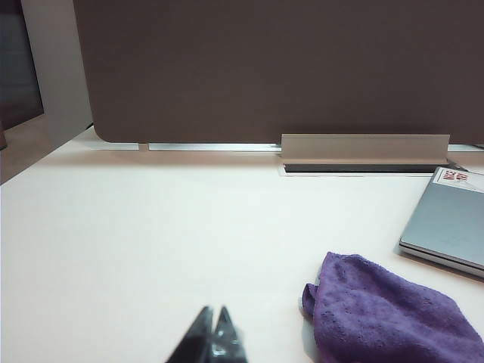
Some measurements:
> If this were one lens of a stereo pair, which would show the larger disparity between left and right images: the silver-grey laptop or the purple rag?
The purple rag
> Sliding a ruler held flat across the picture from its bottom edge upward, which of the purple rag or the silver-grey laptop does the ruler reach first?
The purple rag
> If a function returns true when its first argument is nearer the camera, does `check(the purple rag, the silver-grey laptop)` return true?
Yes
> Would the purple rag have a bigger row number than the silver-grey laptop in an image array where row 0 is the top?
Yes
